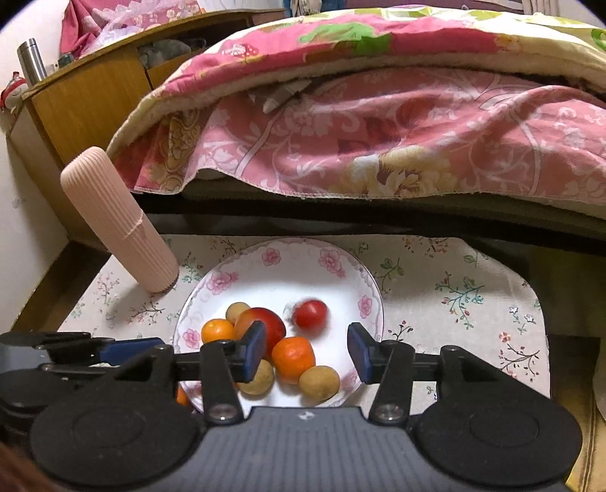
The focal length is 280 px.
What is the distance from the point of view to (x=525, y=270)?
20.3 cm

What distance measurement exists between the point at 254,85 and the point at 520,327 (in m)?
0.309

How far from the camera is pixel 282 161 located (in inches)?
8.71

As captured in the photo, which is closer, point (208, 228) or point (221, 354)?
point (221, 354)

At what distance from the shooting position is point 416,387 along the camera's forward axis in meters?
0.188

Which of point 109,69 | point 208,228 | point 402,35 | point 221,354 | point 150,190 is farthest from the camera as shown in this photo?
point 109,69

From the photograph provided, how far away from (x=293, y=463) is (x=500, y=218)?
0.810 feet

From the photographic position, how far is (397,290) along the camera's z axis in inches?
9.74

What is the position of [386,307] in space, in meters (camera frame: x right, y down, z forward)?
(0.071, 0.039, 0.240)

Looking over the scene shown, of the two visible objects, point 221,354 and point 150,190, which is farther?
point 150,190

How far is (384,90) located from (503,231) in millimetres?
154

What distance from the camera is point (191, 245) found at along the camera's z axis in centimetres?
35.4

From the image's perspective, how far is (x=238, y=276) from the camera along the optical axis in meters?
0.282

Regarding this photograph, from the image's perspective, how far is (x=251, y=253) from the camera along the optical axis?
284 mm

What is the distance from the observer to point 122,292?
33.3cm

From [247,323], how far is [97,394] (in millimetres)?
163

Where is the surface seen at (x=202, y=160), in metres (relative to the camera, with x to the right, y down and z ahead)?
(-0.087, -0.086, 0.215)

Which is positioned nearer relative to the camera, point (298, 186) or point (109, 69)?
point (298, 186)

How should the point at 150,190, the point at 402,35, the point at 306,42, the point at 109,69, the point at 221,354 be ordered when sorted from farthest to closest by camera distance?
the point at 109,69 → the point at 150,190 → the point at 306,42 → the point at 402,35 → the point at 221,354

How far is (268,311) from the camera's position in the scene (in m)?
0.223

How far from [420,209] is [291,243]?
127 mm

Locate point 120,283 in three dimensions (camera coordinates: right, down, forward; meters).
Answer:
(-0.270, 0.030, 0.347)

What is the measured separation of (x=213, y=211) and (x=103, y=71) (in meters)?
0.630
